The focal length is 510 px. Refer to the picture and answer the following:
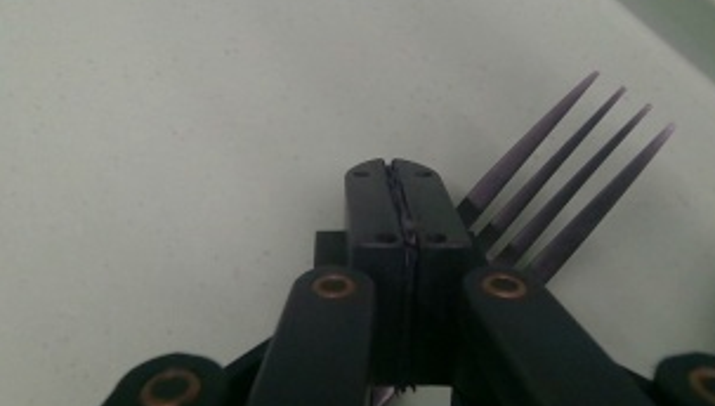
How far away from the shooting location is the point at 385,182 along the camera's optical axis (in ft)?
0.306

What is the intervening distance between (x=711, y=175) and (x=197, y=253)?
0.117 metres

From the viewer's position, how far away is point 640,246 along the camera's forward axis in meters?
0.114

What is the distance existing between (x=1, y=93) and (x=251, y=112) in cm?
6.3

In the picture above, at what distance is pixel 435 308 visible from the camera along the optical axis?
3.07 inches

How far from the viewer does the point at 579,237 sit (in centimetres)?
11.5

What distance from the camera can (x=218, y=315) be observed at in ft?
0.370

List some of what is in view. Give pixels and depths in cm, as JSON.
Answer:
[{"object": "tray", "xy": [81, 67], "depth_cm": 12.4}]

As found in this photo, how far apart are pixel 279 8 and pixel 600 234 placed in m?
0.092

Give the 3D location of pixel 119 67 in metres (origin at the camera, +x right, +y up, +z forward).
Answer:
(-0.059, 0.034, 0.123)

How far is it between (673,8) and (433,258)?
90mm

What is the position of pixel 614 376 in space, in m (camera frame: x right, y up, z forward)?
(0.027, -0.018, 0.056)

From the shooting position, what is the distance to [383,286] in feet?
0.256

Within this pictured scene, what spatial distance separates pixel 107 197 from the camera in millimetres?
118

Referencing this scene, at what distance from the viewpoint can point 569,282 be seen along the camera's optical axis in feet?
0.371
